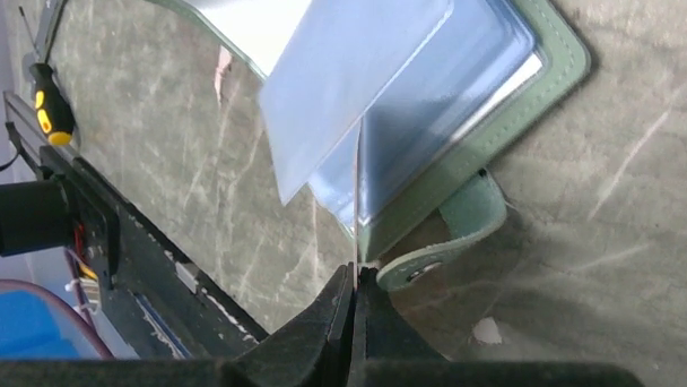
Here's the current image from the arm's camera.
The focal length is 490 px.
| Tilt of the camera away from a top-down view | 50 degrees |
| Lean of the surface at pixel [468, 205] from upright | 85 degrees |
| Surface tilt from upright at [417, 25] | 86 degrees |
